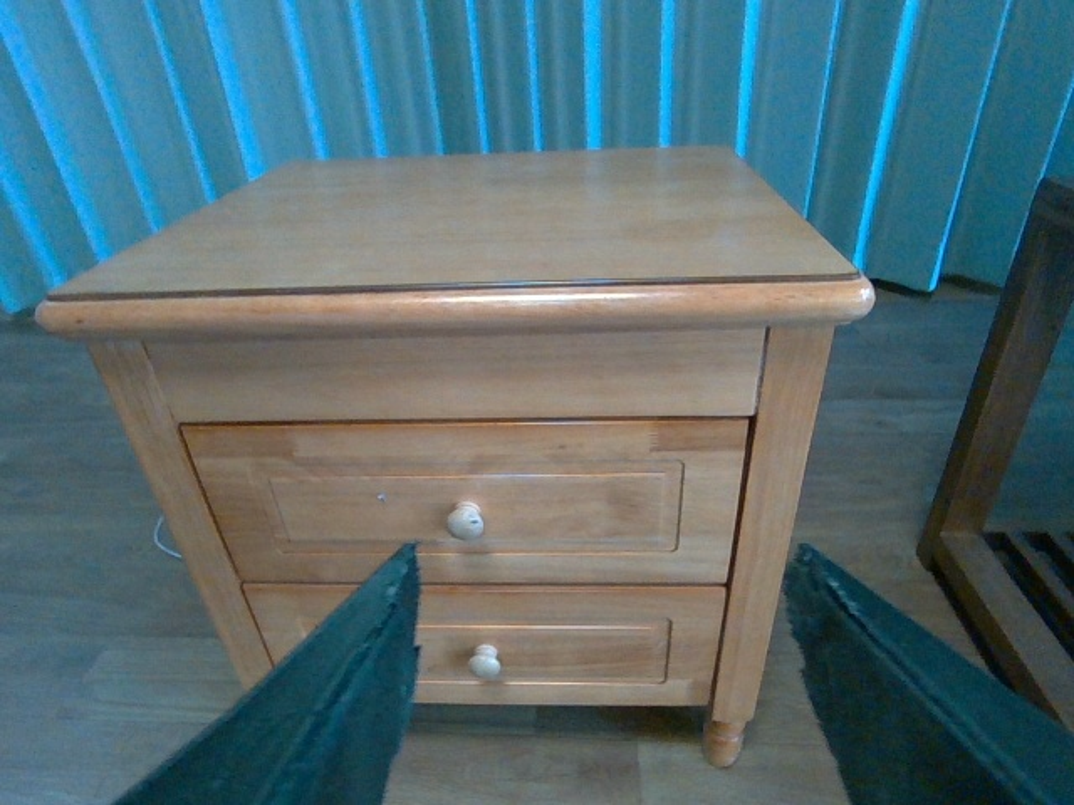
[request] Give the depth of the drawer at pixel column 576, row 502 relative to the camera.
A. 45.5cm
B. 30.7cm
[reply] A. 45.5cm
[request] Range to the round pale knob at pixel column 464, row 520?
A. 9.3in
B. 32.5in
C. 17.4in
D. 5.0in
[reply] C. 17.4in
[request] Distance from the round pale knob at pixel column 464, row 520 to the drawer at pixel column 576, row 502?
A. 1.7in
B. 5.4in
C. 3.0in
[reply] C. 3.0in
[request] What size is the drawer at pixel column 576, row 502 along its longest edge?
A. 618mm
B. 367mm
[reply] B. 367mm
